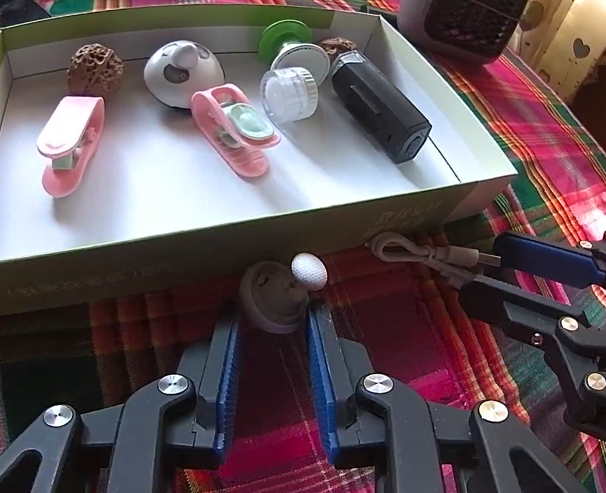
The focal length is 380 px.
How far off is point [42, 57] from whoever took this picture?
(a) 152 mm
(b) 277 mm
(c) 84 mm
a
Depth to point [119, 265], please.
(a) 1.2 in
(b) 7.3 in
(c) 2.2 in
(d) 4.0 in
d
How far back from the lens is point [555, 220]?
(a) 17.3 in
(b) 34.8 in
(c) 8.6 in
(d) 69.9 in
c
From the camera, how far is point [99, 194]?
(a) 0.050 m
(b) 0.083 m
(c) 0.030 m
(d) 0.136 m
d
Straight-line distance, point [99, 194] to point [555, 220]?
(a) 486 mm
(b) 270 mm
b
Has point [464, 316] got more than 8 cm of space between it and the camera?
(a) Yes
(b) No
a
